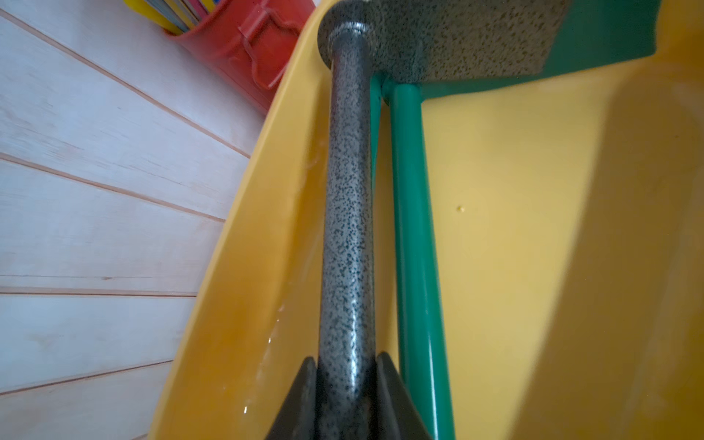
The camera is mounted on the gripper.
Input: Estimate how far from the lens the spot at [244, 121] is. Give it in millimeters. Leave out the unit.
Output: 237
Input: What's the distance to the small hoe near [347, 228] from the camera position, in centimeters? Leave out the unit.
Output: 9.9
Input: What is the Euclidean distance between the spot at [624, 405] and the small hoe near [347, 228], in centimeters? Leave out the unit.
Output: 15.1
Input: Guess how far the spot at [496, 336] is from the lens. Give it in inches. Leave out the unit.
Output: 5.4
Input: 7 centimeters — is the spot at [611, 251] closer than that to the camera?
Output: No
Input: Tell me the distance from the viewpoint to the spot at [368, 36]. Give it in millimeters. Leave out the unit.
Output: 136
